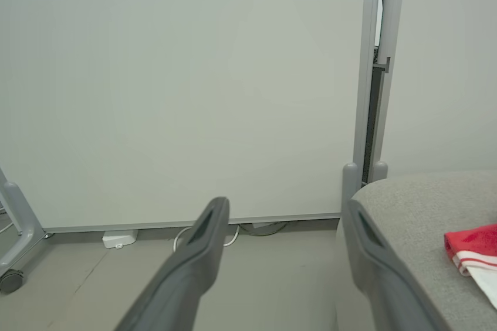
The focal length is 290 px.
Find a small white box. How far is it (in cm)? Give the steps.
Position in the image: (117, 239)
Opposite edges: (103, 240), (135, 238)
Size in the image = √((135 - 103)² + (240 - 238)²) = 32 px
Real size ≈ 9.7 cm
Distance from the camera = focal length · real size / size in the image = 290 · 9.7 / 32 = 87.9 cm
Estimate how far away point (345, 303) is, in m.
0.415
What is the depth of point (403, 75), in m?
0.653
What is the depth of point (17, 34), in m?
0.584
